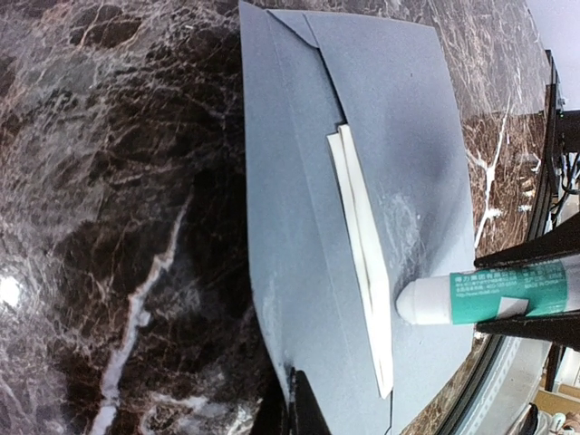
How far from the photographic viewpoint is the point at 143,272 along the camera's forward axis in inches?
3.01

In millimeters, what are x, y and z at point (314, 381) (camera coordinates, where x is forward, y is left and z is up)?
(106, -12, -61)

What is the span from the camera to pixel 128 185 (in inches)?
2.88

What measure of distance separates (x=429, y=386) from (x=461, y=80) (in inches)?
7.46

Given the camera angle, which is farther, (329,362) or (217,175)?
(329,362)

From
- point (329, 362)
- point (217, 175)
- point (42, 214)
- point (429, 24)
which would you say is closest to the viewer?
point (42, 214)

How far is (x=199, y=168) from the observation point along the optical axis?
83mm

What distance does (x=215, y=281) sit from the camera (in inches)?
3.44

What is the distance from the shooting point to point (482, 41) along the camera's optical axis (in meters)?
0.179

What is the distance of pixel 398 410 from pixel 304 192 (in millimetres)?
137

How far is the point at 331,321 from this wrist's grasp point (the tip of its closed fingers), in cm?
2.7

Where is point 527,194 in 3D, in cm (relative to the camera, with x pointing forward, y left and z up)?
(23.9, -24.1, 2.4)

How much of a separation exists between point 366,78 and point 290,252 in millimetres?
72

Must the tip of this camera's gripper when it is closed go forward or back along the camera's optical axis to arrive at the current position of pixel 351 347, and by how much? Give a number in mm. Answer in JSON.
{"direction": "forward", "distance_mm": 21}

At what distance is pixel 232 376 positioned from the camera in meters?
0.092

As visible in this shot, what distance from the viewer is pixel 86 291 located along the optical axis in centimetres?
6.9

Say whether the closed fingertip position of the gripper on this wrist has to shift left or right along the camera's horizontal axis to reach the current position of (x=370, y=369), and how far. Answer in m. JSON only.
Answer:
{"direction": "right", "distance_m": 0.036}

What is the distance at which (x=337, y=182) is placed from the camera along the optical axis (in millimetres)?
103

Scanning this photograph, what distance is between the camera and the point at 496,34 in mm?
198

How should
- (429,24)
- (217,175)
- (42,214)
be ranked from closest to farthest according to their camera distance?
(42,214)
(217,175)
(429,24)

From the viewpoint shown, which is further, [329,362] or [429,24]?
[429,24]

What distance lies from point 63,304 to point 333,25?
0.126 meters

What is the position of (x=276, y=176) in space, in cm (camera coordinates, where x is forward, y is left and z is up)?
(9.1, 0.2, 1.3)

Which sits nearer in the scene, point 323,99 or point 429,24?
point 323,99

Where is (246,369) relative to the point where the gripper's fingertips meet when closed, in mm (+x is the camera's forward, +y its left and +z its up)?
(2, 14, 4)

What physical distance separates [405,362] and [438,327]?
0.031 m

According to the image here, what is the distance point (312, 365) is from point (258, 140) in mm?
79
